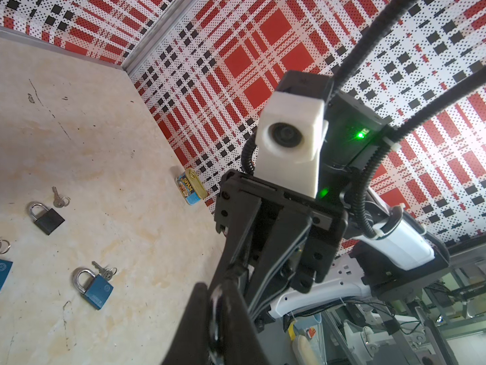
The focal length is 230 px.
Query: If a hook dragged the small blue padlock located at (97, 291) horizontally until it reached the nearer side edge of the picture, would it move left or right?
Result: left
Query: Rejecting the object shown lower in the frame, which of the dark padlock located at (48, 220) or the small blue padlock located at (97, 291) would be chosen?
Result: the dark padlock
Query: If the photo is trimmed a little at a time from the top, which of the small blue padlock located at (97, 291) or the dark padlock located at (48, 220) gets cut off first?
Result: the dark padlock
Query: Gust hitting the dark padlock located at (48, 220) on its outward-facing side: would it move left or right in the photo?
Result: right
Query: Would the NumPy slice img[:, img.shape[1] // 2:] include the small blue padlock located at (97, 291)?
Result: no
